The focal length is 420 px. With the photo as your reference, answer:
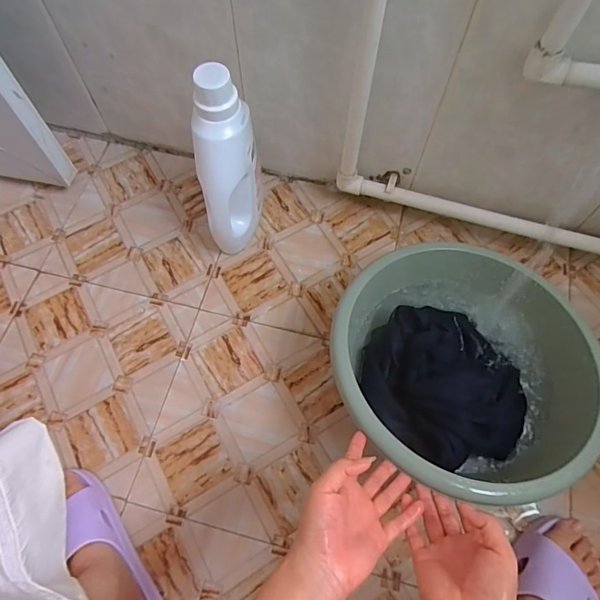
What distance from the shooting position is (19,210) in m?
0.780

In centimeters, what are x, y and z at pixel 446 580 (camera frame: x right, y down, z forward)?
(12.3, 23.4, 35.3)

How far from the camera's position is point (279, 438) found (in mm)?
625

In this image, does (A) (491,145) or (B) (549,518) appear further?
(A) (491,145)

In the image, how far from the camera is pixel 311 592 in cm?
33.2

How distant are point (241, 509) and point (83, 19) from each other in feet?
2.440

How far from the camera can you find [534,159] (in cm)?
63.4

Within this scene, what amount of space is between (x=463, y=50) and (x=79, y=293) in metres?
0.678

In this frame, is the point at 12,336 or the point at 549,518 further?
the point at 12,336

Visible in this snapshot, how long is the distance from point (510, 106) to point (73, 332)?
735 mm

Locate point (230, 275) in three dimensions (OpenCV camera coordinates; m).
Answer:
(-0.119, -0.042, 0.727)

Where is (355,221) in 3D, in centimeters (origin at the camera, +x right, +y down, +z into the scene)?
(10.0, -14.3, 76.9)

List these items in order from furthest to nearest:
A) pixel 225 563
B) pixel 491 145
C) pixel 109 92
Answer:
1. pixel 109 92
2. pixel 491 145
3. pixel 225 563

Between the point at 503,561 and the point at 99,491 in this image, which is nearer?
the point at 503,561

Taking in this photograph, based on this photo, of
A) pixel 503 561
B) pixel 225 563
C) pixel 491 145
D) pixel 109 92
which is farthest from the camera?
pixel 109 92

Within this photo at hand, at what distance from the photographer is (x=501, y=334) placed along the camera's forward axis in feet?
2.089

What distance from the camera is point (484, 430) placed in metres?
0.528

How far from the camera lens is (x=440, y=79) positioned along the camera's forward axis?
0.565 metres

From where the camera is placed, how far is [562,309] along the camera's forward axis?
1.887ft

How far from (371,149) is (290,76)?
172 mm

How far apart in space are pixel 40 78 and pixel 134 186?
23.9 centimetres

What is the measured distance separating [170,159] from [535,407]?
29.53 inches

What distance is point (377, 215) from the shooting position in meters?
0.772
